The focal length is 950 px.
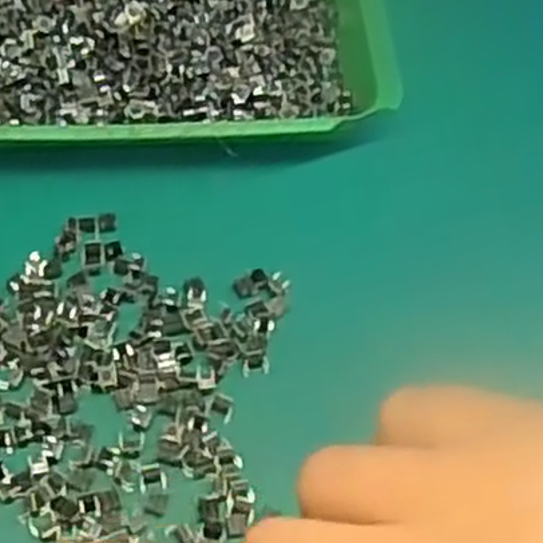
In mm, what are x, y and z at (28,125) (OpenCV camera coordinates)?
(-88, -53, 338)

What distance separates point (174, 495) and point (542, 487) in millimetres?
139

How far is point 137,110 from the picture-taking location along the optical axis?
348mm

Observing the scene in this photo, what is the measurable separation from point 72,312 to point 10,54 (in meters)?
0.107

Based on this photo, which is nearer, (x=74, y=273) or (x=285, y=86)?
(x=74, y=273)

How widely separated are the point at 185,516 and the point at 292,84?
0.178m

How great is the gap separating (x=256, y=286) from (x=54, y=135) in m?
0.090

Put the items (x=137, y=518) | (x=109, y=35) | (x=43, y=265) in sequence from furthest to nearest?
(x=109, y=35) > (x=43, y=265) > (x=137, y=518)

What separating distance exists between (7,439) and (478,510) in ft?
0.533

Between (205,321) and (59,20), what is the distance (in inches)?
5.21

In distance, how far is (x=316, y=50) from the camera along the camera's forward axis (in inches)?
15.31

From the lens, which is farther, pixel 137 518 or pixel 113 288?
pixel 113 288

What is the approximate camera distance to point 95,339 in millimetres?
312

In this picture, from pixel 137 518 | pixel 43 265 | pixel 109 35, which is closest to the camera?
pixel 137 518

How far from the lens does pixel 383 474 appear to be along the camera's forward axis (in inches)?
7.58

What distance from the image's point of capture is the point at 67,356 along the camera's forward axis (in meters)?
0.308

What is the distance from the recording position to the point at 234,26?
37.7 cm

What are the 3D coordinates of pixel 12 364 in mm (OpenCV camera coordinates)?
(-85, 30, 304)

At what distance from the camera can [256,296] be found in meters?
0.333

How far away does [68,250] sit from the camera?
0.331 metres

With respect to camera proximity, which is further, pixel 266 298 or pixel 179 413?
pixel 266 298

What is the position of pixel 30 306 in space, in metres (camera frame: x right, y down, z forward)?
(-0.082, 0.012, 0.314)

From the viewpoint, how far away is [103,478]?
0.290m
